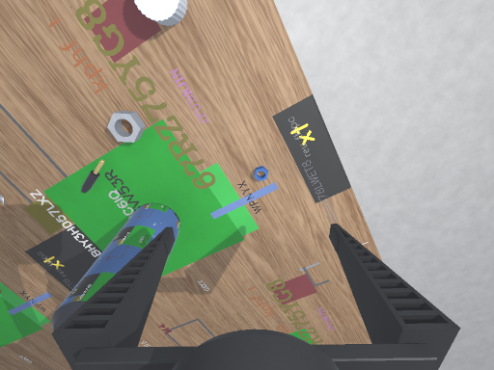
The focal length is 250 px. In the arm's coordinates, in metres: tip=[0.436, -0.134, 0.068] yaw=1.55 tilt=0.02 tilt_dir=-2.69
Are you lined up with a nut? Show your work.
Nut: pixel (262, 176)
Where the gripper would land: (251, 176)
Error right in the picture: about 0.012 m
Error up in the picture: about 0.000 m
Picture right, in the arm's axes = (cos(yaw), sin(yaw)) = (cos(1.55), sin(1.55)) = (0.021, 1.000)
Picture up, in the arm's axes = (-sin(yaw), cos(yaw)) = (-1.000, 0.021)
Move = error right * picture right + error up * picture up = 0.012 * (0.021, 1.000) + 0.000 * (-1.000, 0.021) = (0.000, 0.012) m
New position = tip + move = (0.436, -0.134) + (0.000, 0.012) = (0.436, -0.122) m
Length of the move = sqrt(0.000^2 + 0.012^2) = 0.012 m
Lined up (within 0.02 m)? 0.012 < 0.02, so yes
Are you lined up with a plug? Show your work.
Plug: pixel (92, 177)
Where the gripper would land: (251, 176)
Error right in the picture: about -0.160 m
Error up in the picture: about 0.006 m
Picture right, in the arm's axes = (cos(yaw), sin(yaw)) = (cos(1.55), sin(1.55)) = (0.021, 1.000)
Picture up, in the arm's axes = (-sin(yaw), cos(yaw)) = (-1.000, 0.021)
Move = error right * picture right + error up * picture up = -0.160 * (0.021, 1.000) + 0.006 * (-1.000, 0.021) = (-0.009, -0.160) m
New position = tip + move = (0.436, -0.134) + (-0.009, -0.160) = (0.427, -0.294) m
Length of the move = sqrt((-0.009)^2 + (-0.160)^2) = 0.160 m
Lined up (within 0.02 m)? 0.160 >= 0.02, so no
